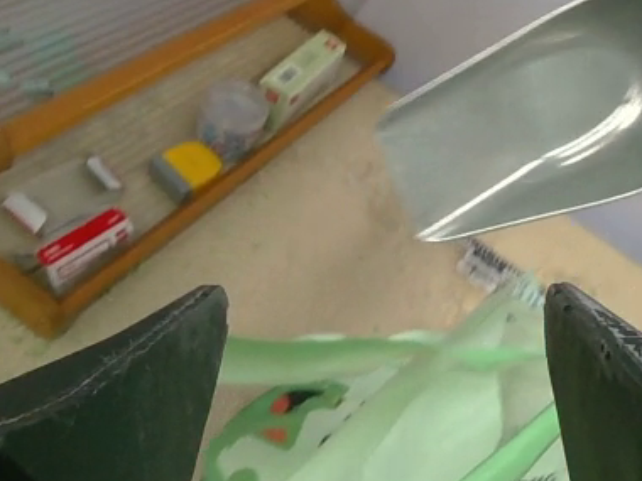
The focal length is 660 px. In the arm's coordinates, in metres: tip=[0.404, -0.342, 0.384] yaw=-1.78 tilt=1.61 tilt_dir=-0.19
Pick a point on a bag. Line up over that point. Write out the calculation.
Bag: pixel (402, 468)
Where the gripper would land: below the image
Offset right in the image ≈ 0.048 m
Offset up in the image ≈ 0.015 m
Image right, in the arm's axes = (cos(yaw), sin(yaw)) = (cos(-1.78), sin(-1.78)) = (-0.208, -0.978)
Image up, in the arm's axes = (-sin(yaw), cos(yaw)) = (0.978, -0.208)
Move = offset right × image right + offset up × image up = 0.048 × (-0.208, -0.978) + 0.015 × (0.978, -0.208) = (0.005, -0.050) m
New position = tip + move = (0.404, -0.342) + (0.005, -0.050) = (0.409, -0.392) m
Distance to move = √(0.005² + (-0.050)²) = 0.050 m
Lined up before the move (within 0.02 m)? 0.050 ≥ 0.02, so no
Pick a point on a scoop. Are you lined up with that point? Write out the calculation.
Scoop: pixel (593, 105)
Where the gripper would land: below the image
Offset right in the image ≈ 0.093 m
Offset up in the image ≈ 0.132 m
Image right, in the arm's axes = (cos(yaw), sin(yaw)) = (cos(-1.78), sin(-1.78)) = (-0.208, -0.978)
Image up, in the arm's axes = (-sin(yaw), cos(yaw)) = (0.978, -0.208)
Move = offset right × image right + offset up × image up = 0.093 × (-0.208, -0.978) + 0.132 × (0.978, -0.208) = (0.110, -0.118) m
New position = tip + move = (0.404, -0.342) + (0.110, -0.118) = (0.514, -0.460) m
Distance to move = √(0.110² + (-0.118)²) = 0.161 m
Lined up (within 0.02 m)? 0.161 ≥ 0.02, so no
